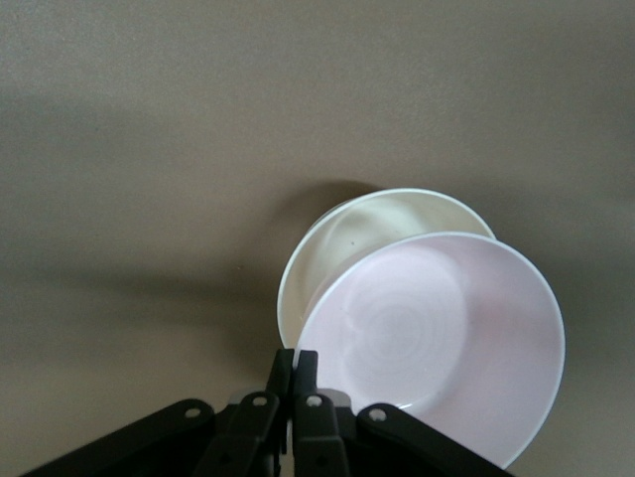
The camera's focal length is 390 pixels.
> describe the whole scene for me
Two round, empty bowls sit on a plain grey-brown surface, a pale pink one partly overlapping a cream one. A black gripper with its fingers together reaches in from the bottom edge, right by the rim of the pink bowl. Soft shadows fall across the surface to the left.
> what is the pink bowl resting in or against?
The pink bowl is resting partly in or against the cream bowl.
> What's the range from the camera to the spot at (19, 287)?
Roughly 20.4 centimetres
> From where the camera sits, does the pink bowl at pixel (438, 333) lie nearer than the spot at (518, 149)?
Yes
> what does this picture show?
A black gripper next to a pale pink bowl and a cream bowl on a plain surface.
